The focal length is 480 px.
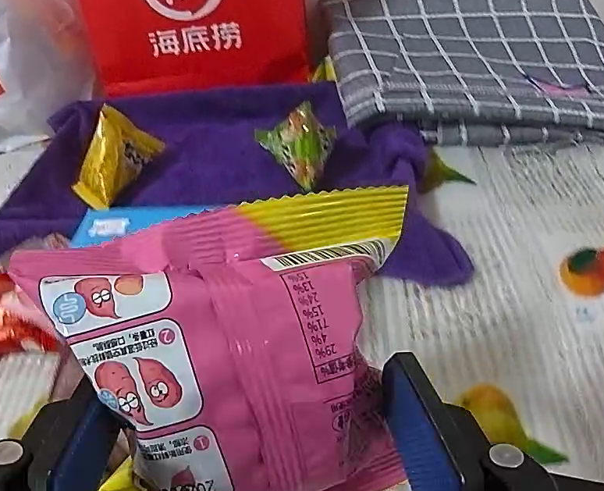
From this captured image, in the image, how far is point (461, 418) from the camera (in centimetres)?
8.8

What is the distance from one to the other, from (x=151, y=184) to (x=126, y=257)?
1.062ft

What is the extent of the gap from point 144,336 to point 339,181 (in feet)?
1.03

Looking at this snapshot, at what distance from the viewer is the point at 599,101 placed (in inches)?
16.27

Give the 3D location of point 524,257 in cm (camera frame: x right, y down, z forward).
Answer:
(16.3, 1.0, 32.6)

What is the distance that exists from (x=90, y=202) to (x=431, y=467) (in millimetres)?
382

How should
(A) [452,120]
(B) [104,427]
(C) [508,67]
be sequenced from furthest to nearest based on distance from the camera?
(C) [508,67] → (A) [452,120] → (B) [104,427]

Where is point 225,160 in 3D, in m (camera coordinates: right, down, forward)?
(-0.069, -0.077, 0.429)

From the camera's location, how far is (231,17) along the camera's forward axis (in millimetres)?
429

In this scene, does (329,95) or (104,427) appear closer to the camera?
(104,427)

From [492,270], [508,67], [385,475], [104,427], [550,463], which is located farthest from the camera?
[508,67]

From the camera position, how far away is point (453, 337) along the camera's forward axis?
0.931 ft

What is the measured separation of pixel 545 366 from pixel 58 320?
0.27m

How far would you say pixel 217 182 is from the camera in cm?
40.8

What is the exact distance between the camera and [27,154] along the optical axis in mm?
482

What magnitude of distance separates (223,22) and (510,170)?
0.31m

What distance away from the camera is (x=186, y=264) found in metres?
0.11

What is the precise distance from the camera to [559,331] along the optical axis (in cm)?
27.7

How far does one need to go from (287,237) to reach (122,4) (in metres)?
0.42

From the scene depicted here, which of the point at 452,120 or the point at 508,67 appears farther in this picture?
the point at 508,67

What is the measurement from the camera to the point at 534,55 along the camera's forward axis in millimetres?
461

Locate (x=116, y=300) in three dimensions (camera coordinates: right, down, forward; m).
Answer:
(-0.038, 0.012, 0.094)
